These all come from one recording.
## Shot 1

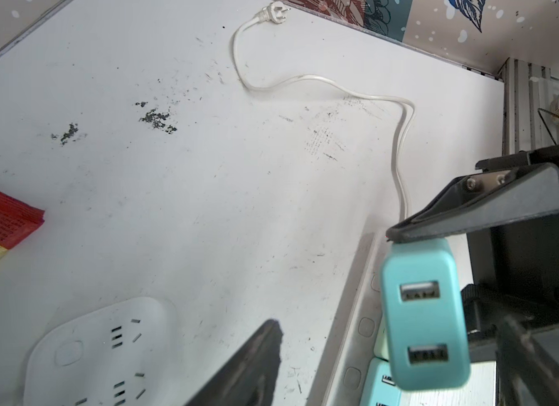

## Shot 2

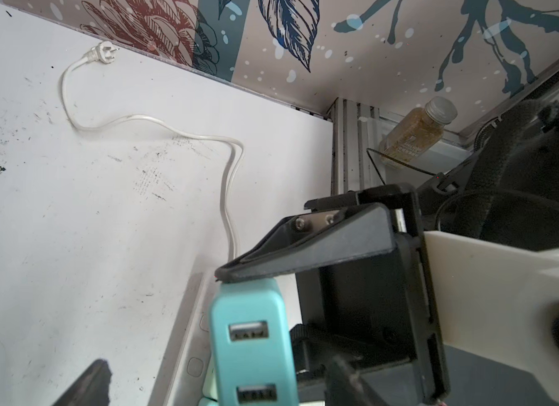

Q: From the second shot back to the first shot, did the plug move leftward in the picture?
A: No
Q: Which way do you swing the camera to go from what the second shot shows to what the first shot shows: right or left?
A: Left
